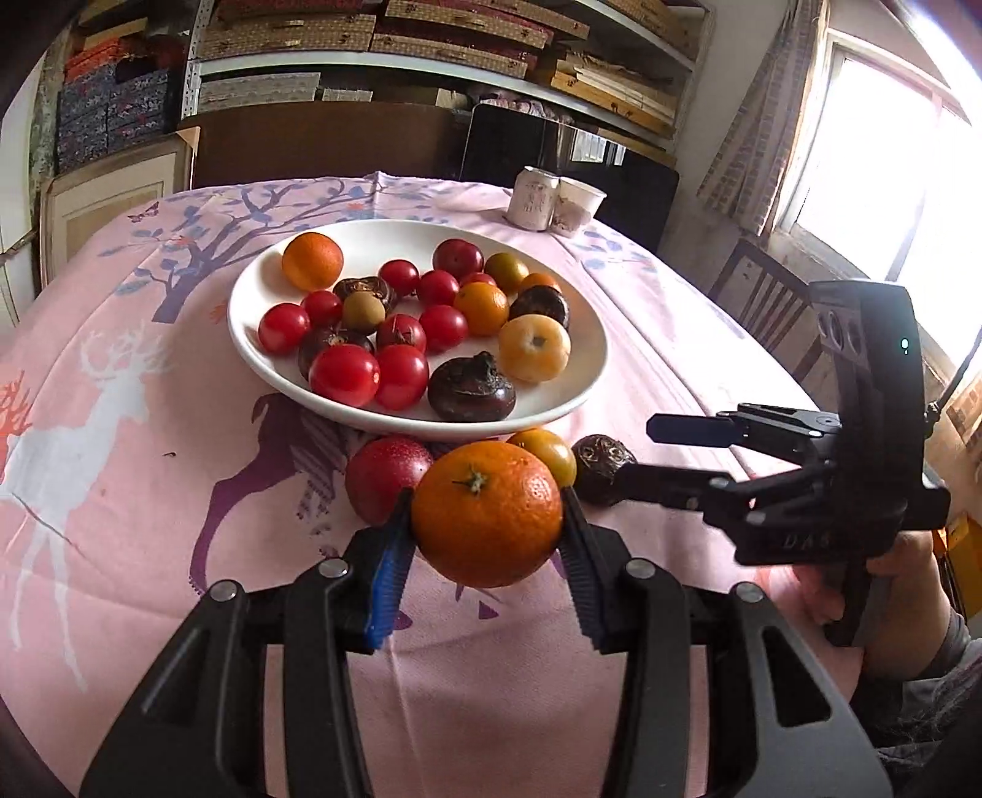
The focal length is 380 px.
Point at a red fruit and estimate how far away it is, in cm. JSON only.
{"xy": [384, 476], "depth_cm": 13.5}
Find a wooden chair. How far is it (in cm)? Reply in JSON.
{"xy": [768, 307], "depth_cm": 75.1}
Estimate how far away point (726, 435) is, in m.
0.186
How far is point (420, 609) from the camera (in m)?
0.130
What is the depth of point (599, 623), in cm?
6.7
